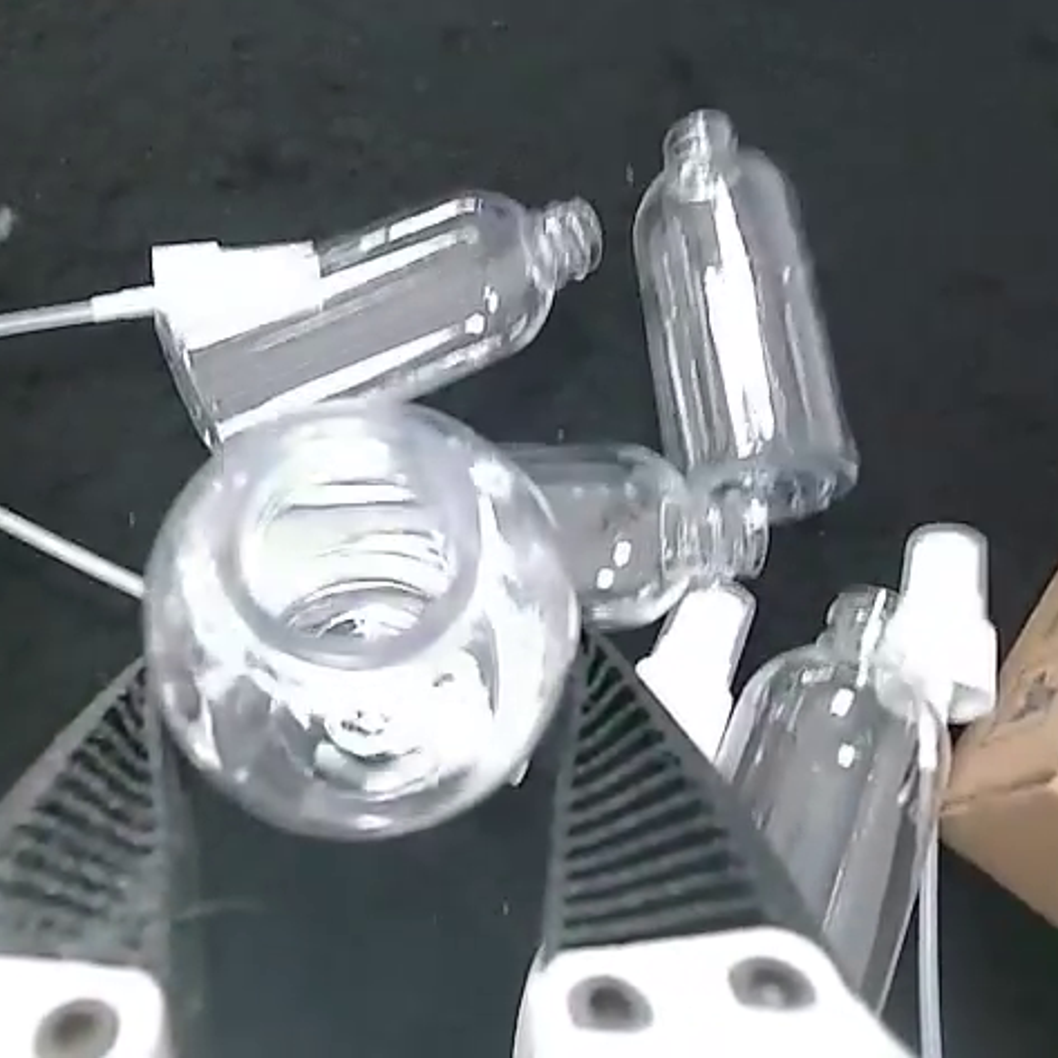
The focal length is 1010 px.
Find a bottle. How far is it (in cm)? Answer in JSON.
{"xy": [743, 374], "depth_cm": 22.8}
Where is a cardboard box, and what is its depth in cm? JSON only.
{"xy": [1052, 779], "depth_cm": 18.6}
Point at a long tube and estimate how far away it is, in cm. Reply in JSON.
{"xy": [128, 303], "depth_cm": 26.8}
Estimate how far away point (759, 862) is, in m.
0.096
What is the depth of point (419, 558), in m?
0.124
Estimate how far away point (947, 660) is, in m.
0.225
